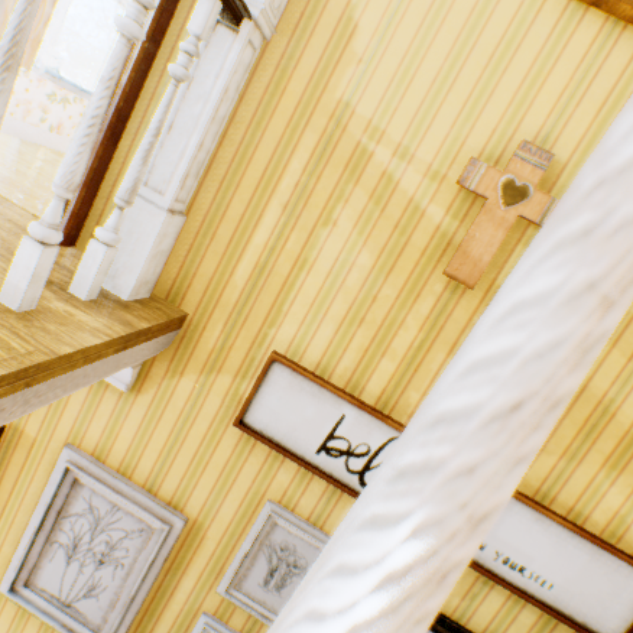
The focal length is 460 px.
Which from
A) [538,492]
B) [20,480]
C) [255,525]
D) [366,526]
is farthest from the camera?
[20,480]

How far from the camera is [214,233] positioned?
2.17 meters

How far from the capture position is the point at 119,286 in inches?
77.5

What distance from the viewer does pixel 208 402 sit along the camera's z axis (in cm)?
229

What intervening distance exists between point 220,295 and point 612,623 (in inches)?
90.7

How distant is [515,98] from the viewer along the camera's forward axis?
1.92 meters

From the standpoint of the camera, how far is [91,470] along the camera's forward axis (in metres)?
2.39

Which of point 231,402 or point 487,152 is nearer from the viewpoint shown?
point 487,152

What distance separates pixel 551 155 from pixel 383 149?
68cm

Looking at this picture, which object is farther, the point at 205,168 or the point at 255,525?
the point at 255,525

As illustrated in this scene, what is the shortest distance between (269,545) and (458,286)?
5.14 ft

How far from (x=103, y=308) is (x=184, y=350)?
1.83ft

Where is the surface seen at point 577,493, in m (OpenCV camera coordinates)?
(1.15, 0.78, 2.12)

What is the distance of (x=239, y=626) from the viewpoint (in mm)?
2444

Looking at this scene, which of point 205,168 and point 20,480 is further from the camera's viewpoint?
point 20,480

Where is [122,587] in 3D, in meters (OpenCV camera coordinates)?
(-1.05, 1.45, 2.49)

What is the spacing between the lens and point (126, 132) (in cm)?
216

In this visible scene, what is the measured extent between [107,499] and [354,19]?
261 cm

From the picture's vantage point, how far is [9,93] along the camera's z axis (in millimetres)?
1019

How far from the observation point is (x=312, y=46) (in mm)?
1995

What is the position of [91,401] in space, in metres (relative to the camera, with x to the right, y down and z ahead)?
(-1.17, 0.44, 2.38)

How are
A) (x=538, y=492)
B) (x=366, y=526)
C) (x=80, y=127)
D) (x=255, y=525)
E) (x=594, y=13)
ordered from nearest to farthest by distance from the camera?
(x=366, y=526), (x=80, y=127), (x=594, y=13), (x=538, y=492), (x=255, y=525)

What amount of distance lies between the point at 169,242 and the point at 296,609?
78.8 inches
